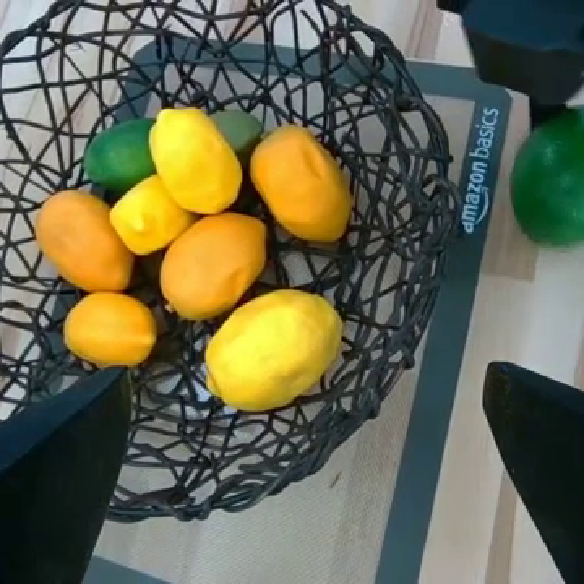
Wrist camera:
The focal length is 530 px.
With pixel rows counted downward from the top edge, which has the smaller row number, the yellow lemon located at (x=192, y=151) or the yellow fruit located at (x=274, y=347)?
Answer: The yellow lemon
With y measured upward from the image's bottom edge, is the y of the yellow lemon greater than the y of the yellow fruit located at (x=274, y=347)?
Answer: Yes
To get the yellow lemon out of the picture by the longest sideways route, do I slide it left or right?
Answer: Right
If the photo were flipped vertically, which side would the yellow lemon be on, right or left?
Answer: Left
